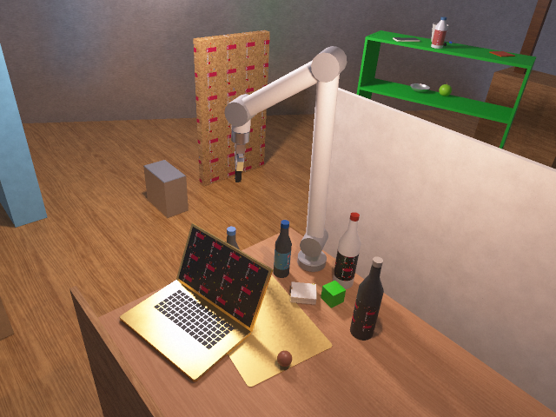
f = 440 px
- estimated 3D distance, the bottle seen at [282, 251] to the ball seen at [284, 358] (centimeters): 40
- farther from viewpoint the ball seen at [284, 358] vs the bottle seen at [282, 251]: bottle
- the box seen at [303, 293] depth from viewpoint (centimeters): 154
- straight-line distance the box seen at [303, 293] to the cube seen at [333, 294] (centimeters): 10
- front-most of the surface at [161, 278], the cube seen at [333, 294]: cube seen at [333, 294]
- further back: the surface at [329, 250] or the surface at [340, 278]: surface at [329, 250]
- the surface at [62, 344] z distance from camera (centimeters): 210
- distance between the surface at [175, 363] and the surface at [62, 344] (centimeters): 110
